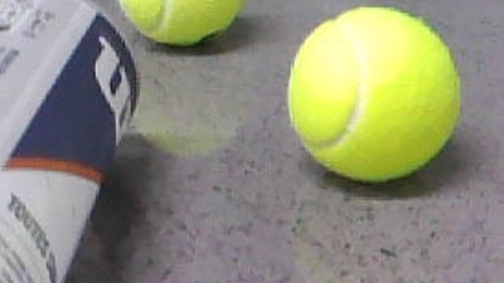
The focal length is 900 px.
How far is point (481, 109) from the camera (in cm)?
42.1
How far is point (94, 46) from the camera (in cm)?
31.9
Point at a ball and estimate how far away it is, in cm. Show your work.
Pixel: (374, 78)
Edge pixels: (373, 8), (373, 181)
Apparent size = 181 - 8 = 173 px
Actual size ~ 6.5 cm
Distance = focal length * actual size / apparent size = 900 * 6.5 / 173 = 33.8 cm
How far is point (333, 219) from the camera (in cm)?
32.8
